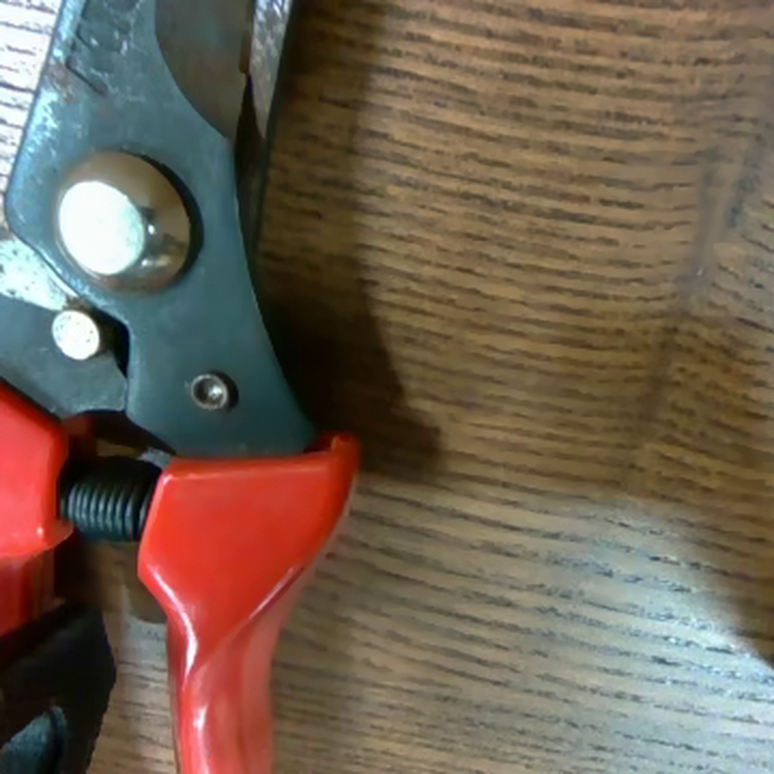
Prompt: Measure how far the spring-loaded red handles @ x=198, y=538 sits above or below the gripper's centerline in the wrist view. [m] Just the number. Positive means down.
Response: -0.023

Prompt: L/R offset to the spring-loaded red handles @ x=198, y=538 from the tips (m)? Just the number. Count right as positive.
Response: -0.028

Prompt: What's the depth to the spring-loaded red handles @ x=198, y=538 (m)? Just the number.
Response: 0.078

